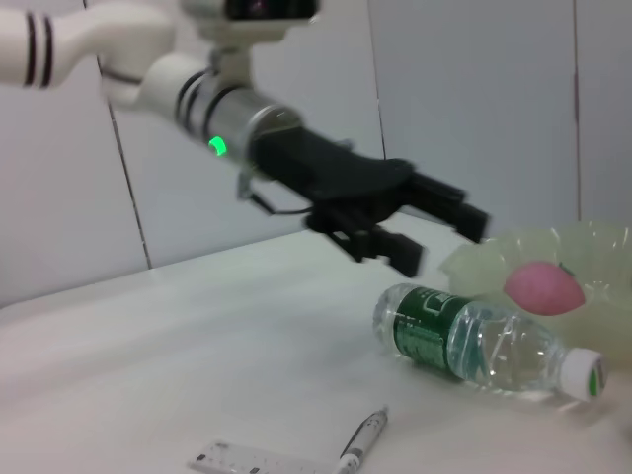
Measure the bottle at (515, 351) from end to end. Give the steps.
Physical size ≈ 18.1 cm
Endpoints: (374, 316), (607, 375)
Apparent size = √((607 - 374)² + (375 - 316)²) = 240 px
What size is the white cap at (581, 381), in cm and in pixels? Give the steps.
Physical size ≈ 3.1 cm
Endpoints: (577, 398), (589, 350)
Apparent size = √((589 - 577)² + (398 - 350)²) = 49 px
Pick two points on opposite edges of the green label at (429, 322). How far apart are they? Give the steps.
Physical size ≈ 5.8 cm
Endpoints: (418, 362), (438, 291)
Apparent size = √((438 - 418)² + (362 - 291)²) = 74 px
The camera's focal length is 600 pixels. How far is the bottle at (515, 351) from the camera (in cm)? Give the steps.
Depth = focal length × physical size / apparent size = 600 × 18.1 / 240 = 45.2 cm
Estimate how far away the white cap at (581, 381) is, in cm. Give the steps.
Depth = focal length × physical size / apparent size = 600 × 3.1 / 49 = 38.0 cm
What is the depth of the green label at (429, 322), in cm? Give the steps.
Depth = focal length × physical size / apparent size = 600 × 5.8 / 74 = 47.0 cm
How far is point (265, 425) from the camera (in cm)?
44.4
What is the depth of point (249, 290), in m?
0.725
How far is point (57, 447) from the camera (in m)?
0.452
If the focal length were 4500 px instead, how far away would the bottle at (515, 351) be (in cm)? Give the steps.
Depth = focal length × physical size / apparent size = 4500 × 18.1 / 240 = 339.4 cm
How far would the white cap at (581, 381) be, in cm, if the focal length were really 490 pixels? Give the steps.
Depth = focal length × physical size / apparent size = 490 × 3.1 / 49 = 31.0 cm
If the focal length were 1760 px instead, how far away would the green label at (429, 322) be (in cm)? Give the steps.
Depth = focal length × physical size / apparent size = 1760 × 5.8 / 74 = 137.9 cm
